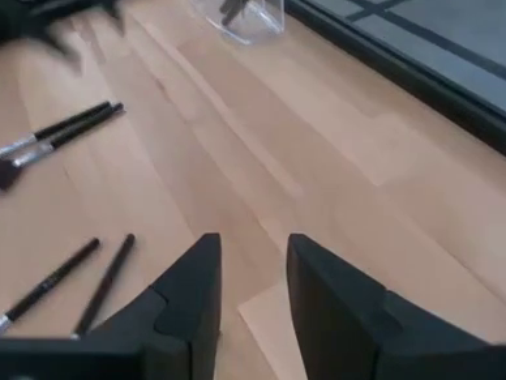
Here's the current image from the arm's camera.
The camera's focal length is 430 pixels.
**Is the direct distance between the thin brush handle at pixel <95, 119> and the gripper's fingertips at most 50 cm? Answer yes or no.**
Yes

**Is the gripper to the left or right of the thin black-handled brush at pixel <102, 293> in the image?**
right

**If the robot picked up the thin black-handled brush at pixel <102, 293> and carried it to the thin brush handle at pixel <95, 119>, would that object end up farther from the camera or closer to it than where it started?**
farther

